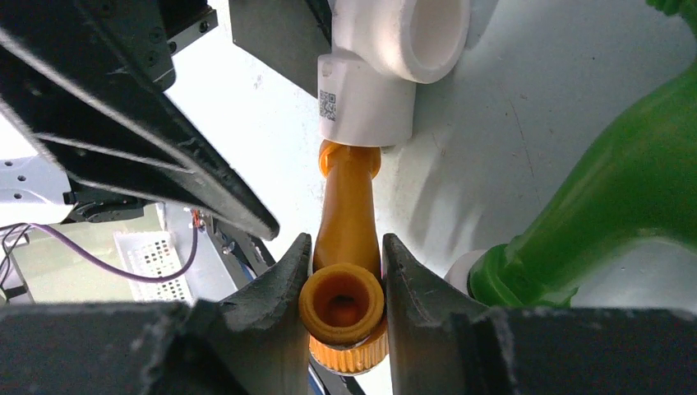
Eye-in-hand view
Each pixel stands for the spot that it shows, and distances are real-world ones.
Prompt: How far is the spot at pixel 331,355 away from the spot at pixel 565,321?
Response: roughly 8 cm

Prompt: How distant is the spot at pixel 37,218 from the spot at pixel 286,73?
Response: Just about 35 cm.

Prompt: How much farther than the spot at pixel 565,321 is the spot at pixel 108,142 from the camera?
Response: About 8 cm further away.

